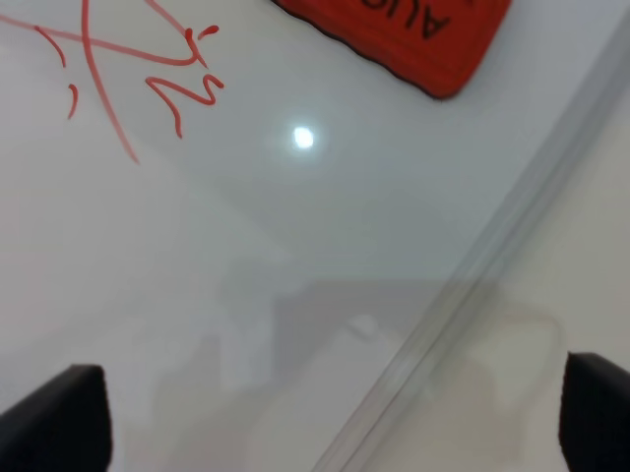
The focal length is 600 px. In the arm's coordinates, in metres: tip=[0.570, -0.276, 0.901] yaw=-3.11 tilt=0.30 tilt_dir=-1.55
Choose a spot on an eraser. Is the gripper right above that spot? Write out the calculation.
Eraser: pixel (394, 40)
Spot straight below the gripper: (309, 269)
Gap right in the image ≈ 0.034 m
Gap up in the image ≈ 0.100 m
Image right, in the arm's axes = (cos(yaw), sin(yaw)) = (cos(-3.11), sin(-3.11)) = (-1.000, -0.032)
Image up, in the arm's axes = (-sin(yaw), cos(yaw)) = (0.032, -1.000)
Move = gap right * image right + gap up * image up = 0.034 * (-1.000, -0.032) + 0.100 * (0.032, -1.000) = (-0.031, -0.101) m
New position = tip + move = (0.570, -0.276) + (-0.031, -0.101) = (0.539, -0.377) m
Distance to move = sqrt((-0.031)^2 + (-0.101)^2) = 0.106 m
Lined up (within 0.02 m)? 0.106 >= 0.02, so no
